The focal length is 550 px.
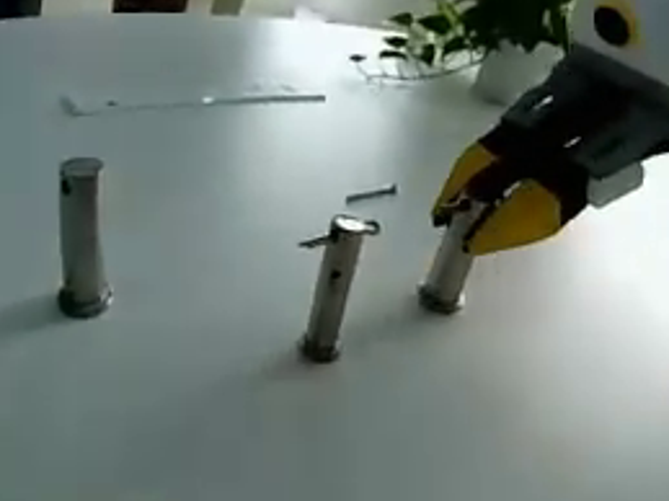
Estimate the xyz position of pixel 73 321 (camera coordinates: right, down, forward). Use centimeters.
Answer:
(-11.5, 2.8, 22.0)

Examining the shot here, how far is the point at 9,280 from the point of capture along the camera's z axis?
0.232 m

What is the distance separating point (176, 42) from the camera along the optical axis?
2.480 feet

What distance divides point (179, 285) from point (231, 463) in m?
0.106

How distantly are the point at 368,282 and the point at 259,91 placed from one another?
36.6cm

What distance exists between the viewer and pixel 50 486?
0.491 ft

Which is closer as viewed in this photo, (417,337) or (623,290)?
(417,337)

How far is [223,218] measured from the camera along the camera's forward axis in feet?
1.067

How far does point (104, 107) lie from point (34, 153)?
117mm

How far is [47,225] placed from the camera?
0.278 metres

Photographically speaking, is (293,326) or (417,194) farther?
(417,194)

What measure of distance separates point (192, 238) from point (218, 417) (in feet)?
0.423

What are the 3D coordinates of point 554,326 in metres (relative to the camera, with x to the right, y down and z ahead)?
(0.125, 0.043, 0.294)

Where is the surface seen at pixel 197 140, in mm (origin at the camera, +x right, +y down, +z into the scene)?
(-111, -88, 426)

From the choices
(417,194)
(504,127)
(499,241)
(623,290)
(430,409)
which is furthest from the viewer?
(417,194)

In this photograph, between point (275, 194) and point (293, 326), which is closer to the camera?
point (293, 326)

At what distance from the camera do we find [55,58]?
58.7 cm

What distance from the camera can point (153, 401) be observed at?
19.3cm

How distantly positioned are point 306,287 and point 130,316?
3.58 inches

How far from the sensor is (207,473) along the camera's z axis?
170mm

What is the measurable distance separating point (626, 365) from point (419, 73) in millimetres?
743

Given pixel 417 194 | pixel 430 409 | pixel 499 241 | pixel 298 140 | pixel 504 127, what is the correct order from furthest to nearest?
pixel 298 140 > pixel 417 194 > pixel 504 127 > pixel 499 241 > pixel 430 409

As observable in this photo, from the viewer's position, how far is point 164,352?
21.6 cm
